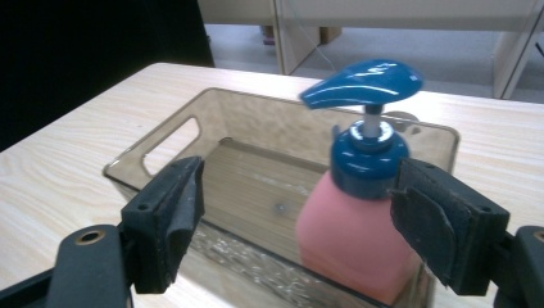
Operator: Work out how far the bottle located at (353, 238) is from the camera's viewpoint. Tell me briefly.
Robot: Depth: 14.1 centimeters.
Operator: Work out how far the surface at (471, 66) is from the camera's viewpoint. Tell me briefly.
Robot: Depth: 170.6 centimeters.
Operator: Work out how far the surface at (331, 39) is from the camera's viewpoint. Tell me briefly.
Robot: Depth: 229.8 centimeters.
